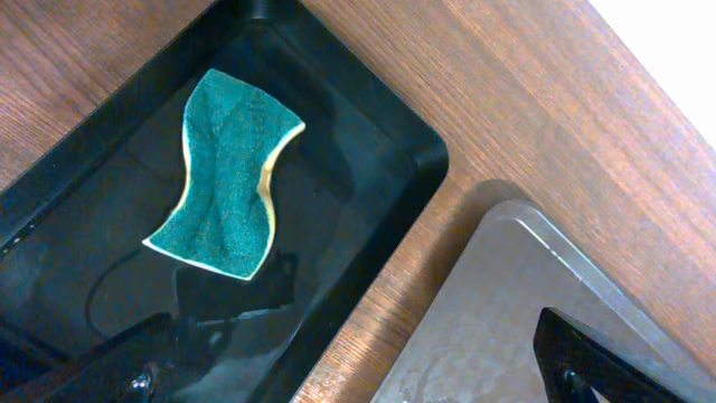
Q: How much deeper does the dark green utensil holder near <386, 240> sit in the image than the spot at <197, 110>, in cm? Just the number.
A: Not in this picture
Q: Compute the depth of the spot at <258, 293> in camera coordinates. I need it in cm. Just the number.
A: 25.0
